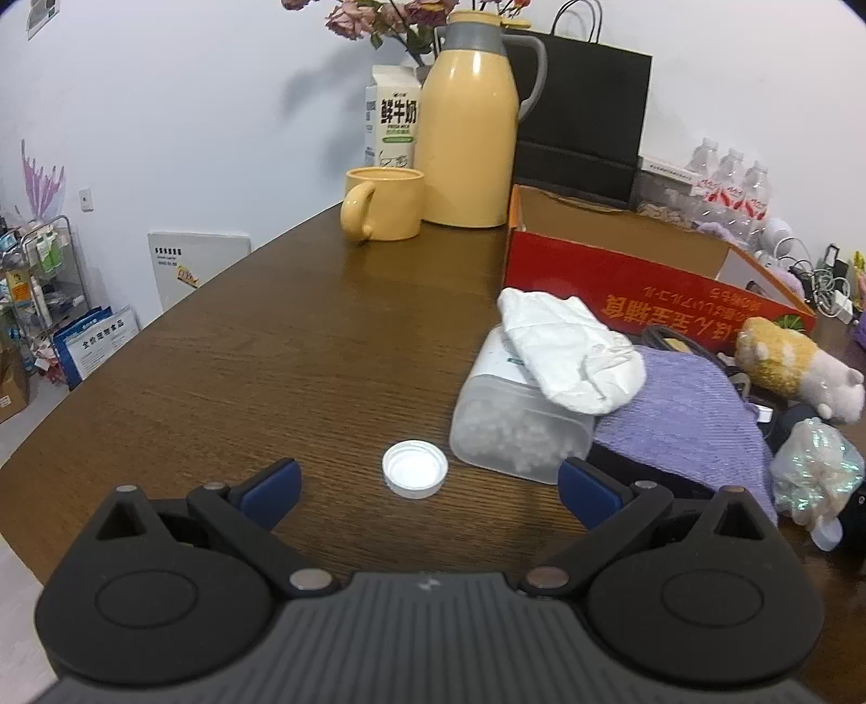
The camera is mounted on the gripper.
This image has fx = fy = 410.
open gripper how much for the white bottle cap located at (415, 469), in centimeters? Approx. 3.0 cm
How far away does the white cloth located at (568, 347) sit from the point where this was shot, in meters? Approx. 0.189 m
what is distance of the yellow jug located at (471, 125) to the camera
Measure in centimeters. Approx. 43.8 cm
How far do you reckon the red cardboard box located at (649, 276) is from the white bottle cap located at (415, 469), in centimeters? Approx. 23.7 cm
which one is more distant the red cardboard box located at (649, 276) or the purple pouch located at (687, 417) The red cardboard box
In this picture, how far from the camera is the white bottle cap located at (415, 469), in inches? Approx. 7.0 in
